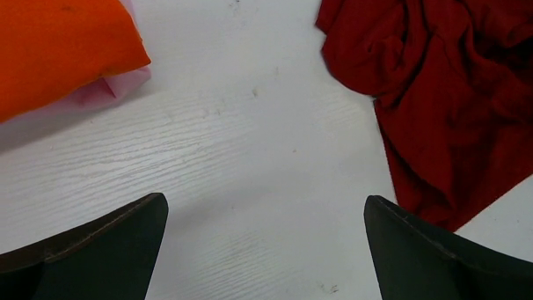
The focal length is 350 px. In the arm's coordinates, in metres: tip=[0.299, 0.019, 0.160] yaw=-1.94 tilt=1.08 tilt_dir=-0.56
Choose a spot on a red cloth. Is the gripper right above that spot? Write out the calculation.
Red cloth: at (442, 32)
Going straight down, the gripper lands at: (214, 210)
Error right in the image ≈ 0.203 m
Error up in the image ≈ 0.169 m
Image right, in the arm's axes = (cos(yaw), sin(yaw)) = (cos(-1.94), sin(-1.94)) = (-0.361, -0.933)
Image up, in the arm's axes = (-sin(yaw), cos(yaw)) = (0.933, -0.361)
Move = error right × image right + error up × image up = 0.203 × (-0.361, -0.933) + 0.169 × (0.933, -0.361) = (0.084, -0.250) m
Target = tip + move = (0.299, 0.019) + (0.084, -0.250) = (0.383, -0.231) m
Length of the move = √(0.084² + (-0.250)²) = 0.264 m
Lined up (within 0.02 m)? 0.264 ≥ 0.02, so no
